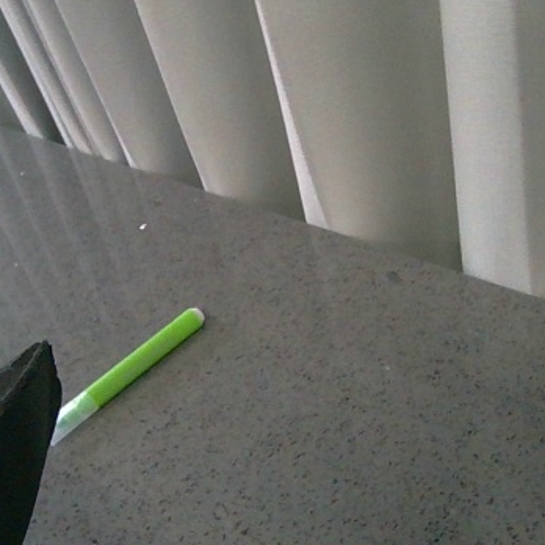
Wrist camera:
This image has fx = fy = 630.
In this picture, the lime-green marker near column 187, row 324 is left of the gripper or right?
Left.

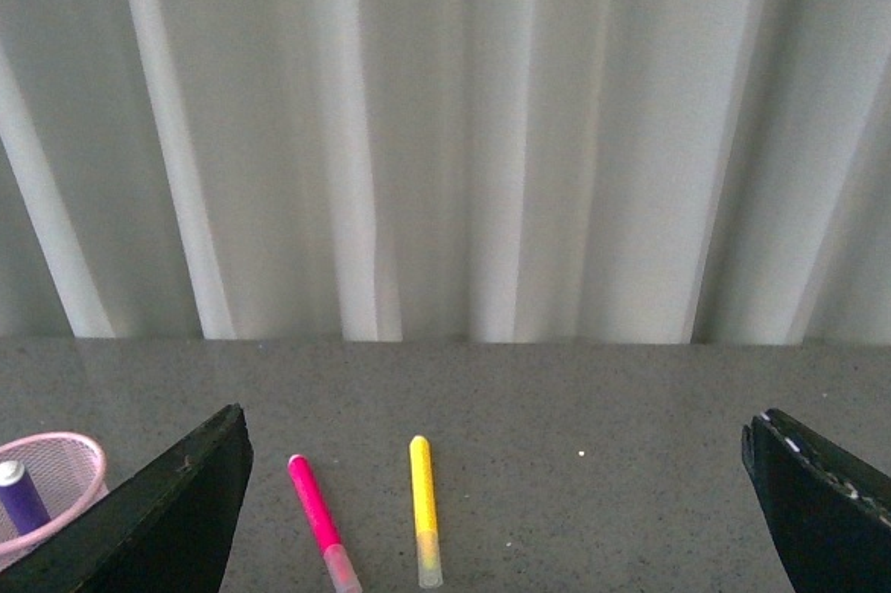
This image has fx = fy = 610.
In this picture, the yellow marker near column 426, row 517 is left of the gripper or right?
Left.

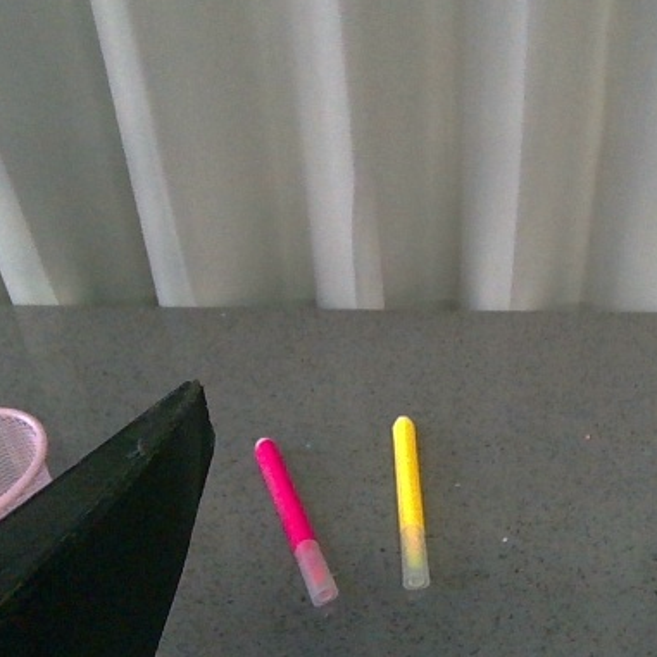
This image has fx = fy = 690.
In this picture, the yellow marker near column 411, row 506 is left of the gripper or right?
Left.

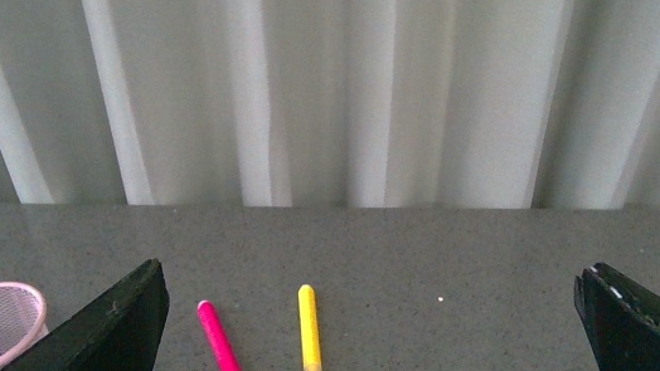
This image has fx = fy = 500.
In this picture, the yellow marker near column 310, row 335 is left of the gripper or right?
Left.

